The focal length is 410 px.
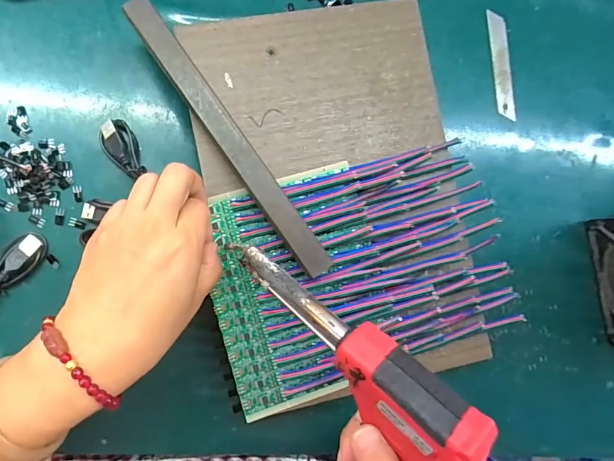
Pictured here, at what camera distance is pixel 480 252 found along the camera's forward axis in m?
0.393

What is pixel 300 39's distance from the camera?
32.4 centimetres

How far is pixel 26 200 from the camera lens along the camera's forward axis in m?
0.288

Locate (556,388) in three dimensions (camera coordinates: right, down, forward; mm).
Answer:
(223, 144, 411)

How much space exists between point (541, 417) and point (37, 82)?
52.5 centimetres

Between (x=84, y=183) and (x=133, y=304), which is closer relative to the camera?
(x=133, y=304)

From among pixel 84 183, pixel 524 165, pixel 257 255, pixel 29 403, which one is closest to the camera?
pixel 29 403

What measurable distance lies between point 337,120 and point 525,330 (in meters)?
0.257

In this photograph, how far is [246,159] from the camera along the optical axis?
0.289m

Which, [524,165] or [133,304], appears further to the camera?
[524,165]

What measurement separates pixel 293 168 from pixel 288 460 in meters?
0.267

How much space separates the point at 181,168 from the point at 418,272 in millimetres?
195

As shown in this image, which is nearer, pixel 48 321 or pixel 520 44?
pixel 48 321

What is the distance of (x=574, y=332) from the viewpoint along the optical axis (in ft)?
1.374

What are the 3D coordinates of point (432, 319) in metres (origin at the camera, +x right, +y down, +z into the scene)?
(0.093, 0.067, 0.328)

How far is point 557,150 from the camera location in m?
0.422

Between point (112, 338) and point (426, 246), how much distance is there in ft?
0.762

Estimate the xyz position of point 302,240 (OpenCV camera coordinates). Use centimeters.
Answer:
(-0.5, 0.7, 29.2)

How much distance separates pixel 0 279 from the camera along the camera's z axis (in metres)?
0.272

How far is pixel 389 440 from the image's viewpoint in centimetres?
24.3

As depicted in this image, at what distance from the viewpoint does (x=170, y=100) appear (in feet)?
1.054

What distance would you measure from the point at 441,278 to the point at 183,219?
0.674 ft

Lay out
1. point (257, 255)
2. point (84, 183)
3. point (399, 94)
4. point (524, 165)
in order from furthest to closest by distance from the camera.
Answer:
point (524, 165) > point (399, 94) > point (84, 183) > point (257, 255)
